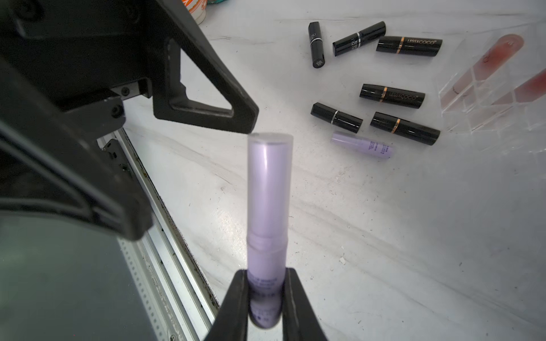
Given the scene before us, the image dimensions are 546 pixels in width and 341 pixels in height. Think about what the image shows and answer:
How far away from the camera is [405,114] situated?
274mm

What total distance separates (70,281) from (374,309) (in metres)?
0.57

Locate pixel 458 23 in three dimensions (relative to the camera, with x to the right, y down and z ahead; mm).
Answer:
(284, -201, 279)

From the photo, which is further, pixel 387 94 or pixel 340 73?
pixel 340 73

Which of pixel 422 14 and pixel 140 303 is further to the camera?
pixel 140 303

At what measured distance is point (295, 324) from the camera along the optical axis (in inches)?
2.51

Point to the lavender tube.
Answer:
(269, 191)

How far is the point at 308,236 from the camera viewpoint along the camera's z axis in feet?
0.91

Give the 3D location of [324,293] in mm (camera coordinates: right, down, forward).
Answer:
(80, 155, 258)

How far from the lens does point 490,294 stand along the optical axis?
21.0cm

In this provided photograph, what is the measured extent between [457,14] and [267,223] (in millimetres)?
423

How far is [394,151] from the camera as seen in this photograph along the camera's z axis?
26.8 cm

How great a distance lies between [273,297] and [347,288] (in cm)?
22.2

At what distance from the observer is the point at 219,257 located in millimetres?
315

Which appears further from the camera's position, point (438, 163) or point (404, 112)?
point (404, 112)

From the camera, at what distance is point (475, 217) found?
0.23 meters

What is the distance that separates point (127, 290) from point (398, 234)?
1.515 feet

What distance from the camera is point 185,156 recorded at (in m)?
0.38
